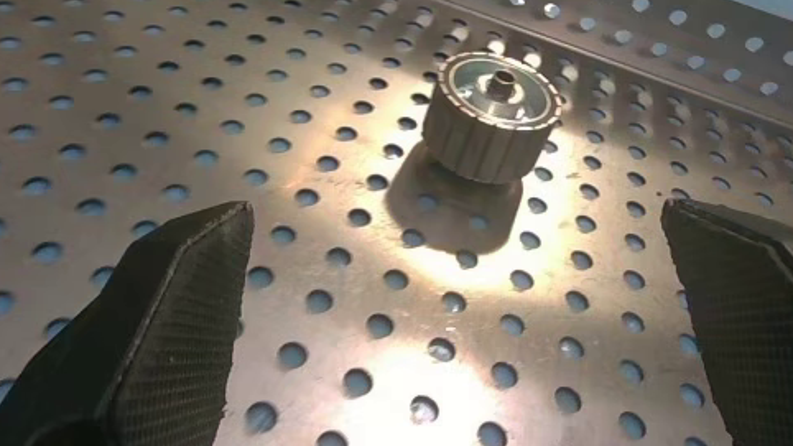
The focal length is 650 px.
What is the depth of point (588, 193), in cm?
20.2
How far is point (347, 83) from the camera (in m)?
0.217
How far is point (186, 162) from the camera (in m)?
0.177
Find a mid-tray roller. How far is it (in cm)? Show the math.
Position in the image: (489, 114)
Opposite edges: (458, 177), (516, 60)
Apparent size = sqrt((516 - 458)^2 + (177 - 60)^2) = 131 px
Actual size ≈ 3.9 cm
Distance from the camera = focal length * actual size / apparent size = 650 * 3.9 / 131 = 19.4 cm
